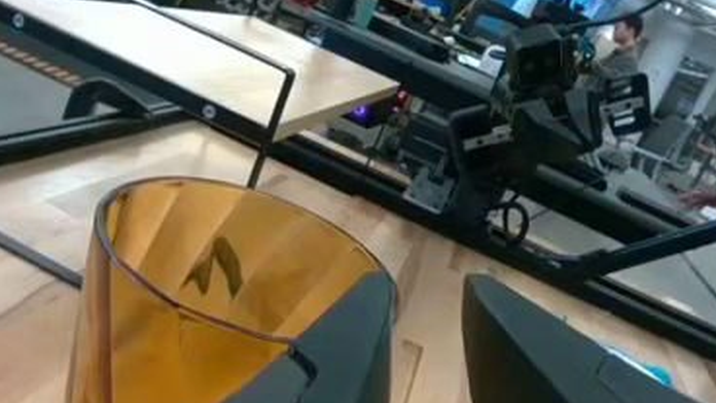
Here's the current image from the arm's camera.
the tall amber translucent tumbler seen at [220, 267] L-R distance from jaws = 2 inches to the left
